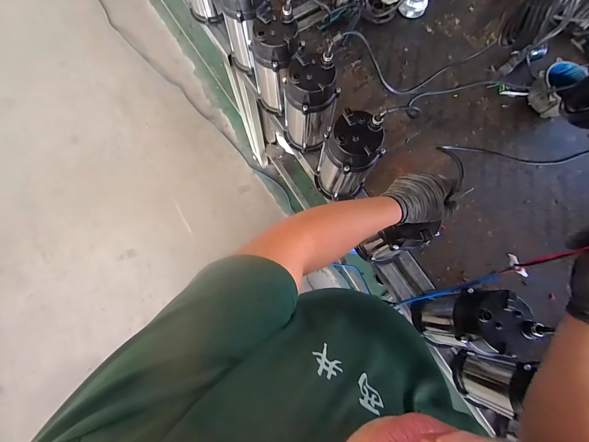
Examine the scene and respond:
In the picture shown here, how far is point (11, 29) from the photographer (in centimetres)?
192.5

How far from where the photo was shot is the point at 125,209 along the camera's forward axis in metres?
1.62

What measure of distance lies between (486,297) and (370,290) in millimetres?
810

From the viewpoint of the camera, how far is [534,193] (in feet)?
2.81

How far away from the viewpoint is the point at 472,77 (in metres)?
0.96

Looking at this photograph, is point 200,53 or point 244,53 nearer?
point 244,53

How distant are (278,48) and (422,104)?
20.50 inches

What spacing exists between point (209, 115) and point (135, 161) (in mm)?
520

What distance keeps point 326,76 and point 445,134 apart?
47.3 cm

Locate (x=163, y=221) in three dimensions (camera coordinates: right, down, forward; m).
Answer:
(-0.729, 0.004, 1.636)

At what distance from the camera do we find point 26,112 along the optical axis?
171.9 cm

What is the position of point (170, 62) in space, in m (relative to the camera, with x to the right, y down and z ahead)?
(-0.785, -1.005, 1.864)

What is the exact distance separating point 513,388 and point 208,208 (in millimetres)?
1482

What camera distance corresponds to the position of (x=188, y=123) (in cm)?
179.4

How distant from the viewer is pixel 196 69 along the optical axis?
185.5 cm

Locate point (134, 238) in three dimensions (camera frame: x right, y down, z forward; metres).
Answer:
(-0.866, 0.093, 1.599)

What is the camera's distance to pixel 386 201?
51.1cm

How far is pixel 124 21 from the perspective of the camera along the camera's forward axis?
197.2 cm

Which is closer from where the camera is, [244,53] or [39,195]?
[244,53]

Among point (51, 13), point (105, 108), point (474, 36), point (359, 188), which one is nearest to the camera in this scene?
point (359, 188)

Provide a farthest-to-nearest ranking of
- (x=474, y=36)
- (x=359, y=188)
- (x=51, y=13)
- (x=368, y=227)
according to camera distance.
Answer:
1. (x=51, y=13)
2. (x=474, y=36)
3. (x=359, y=188)
4. (x=368, y=227)

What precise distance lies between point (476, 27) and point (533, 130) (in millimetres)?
424

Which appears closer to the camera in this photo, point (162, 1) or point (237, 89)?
point (237, 89)
